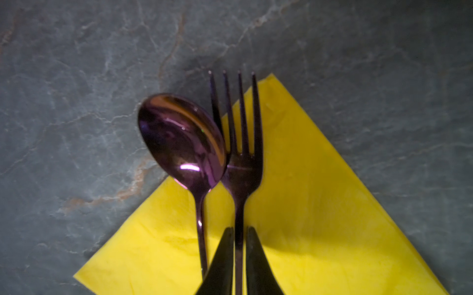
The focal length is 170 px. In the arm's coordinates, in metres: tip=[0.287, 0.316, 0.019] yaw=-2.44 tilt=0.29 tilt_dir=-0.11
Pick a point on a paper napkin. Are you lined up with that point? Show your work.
Paper napkin: at (307, 204)
Spot straight below the gripper: (238, 230)
Error right in the picture: about 0.037 m
Error up in the picture: about 0.022 m
Picture right, in the arm's axes = (cos(yaw), sin(yaw)) = (cos(-2.44), sin(-2.44)) = (-0.764, -0.645)
Picture up, in the arm's axes = (-sin(yaw), cos(yaw)) = (0.645, -0.764)
Move = error right * picture right + error up * picture up = 0.037 * (-0.764, -0.645) + 0.022 * (0.645, -0.764) = (-0.014, -0.041) m
New position = tip + move = (0.287, 0.316) + (-0.014, -0.041) = (0.273, 0.275) m
Length of the move = sqrt((-0.014)^2 + (-0.041)^2) = 0.043 m
Lined up (within 0.02 m)? 0.043 >= 0.02, so no
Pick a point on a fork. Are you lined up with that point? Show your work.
Fork: at (241, 163)
Spot straight below the gripper: (238, 230)
Error right in the picture: about 0.003 m
Error up in the picture: about 0.042 m
Picture right, in the arm's axes = (cos(yaw), sin(yaw)) = (cos(-2.44), sin(-2.44)) = (-0.764, -0.645)
Picture up, in the arm's axes = (-sin(yaw), cos(yaw)) = (0.645, -0.764)
Move = error right * picture right + error up * picture up = 0.003 * (-0.764, -0.645) + 0.042 * (0.645, -0.764) = (0.025, -0.034) m
New position = tip + move = (0.287, 0.316) + (0.025, -0.034) = (0.312, 0.282) m
Length of the move = sqrt(0.025^2 + (-0.034)^2) = 0.042 m
Lined up (within 0.02 m)? 0.042 >= 0.02, so no
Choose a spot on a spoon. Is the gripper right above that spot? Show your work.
Spoon: at (182, 142)
Spot straight below the gripper: (238, 230)
Error right in the picture: about -0.019 m
Error up in the picture: about 0.055 m
Picture right, in the arm's axes = (cos(yaw), sin(yaw)) = (cos(-2.44), sin(-2.44)) = (-0.764, -0.645)
Picture up, in the arm's axes = (-sin(yaw), cos(yaw)) = (0.645, -0.764)
Move = error right * picture right + error up * picture up = -0.019 * (-0.764, -0.645) + 0.055 * (0.645, -0.764) = (0.050, -0.030) m
New position = tip + move = (0.287, 0.316) + (0.050, -0.030) = (0.337, 0.286) m
Length of the move = sqrt(0.050^2 + (-0.030)^2) = 0.058 m
Lined up (within 0.02 m)? 0.058 >= 0.02, so no
